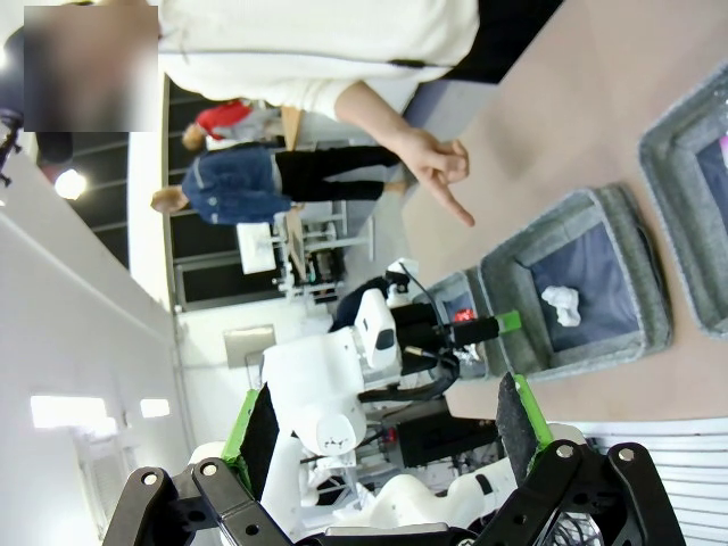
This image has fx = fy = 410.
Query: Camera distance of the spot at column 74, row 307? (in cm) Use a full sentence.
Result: The distance between the lens and the spot at column 74, row 307 is 268.8 centimetres.
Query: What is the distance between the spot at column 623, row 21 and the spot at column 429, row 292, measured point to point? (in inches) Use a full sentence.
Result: The actual distance between the spot at column 623, row 21 and the spot at column 429, row 292 is close to 28.9 inches.
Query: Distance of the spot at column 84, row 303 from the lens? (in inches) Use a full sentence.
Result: The range from the camera to the spot at column 84, row 303 is 114.8 inches.
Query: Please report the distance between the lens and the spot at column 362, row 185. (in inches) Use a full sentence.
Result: Seen from the camera, the spot at column 362, row 185 lies at a depth of 117.5 inches.
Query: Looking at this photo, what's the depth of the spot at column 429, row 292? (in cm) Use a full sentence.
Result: In camera coordinates, the spot at column 429, row 292 has a depth of 99.8 centimetres.
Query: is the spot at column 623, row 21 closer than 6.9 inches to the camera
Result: no
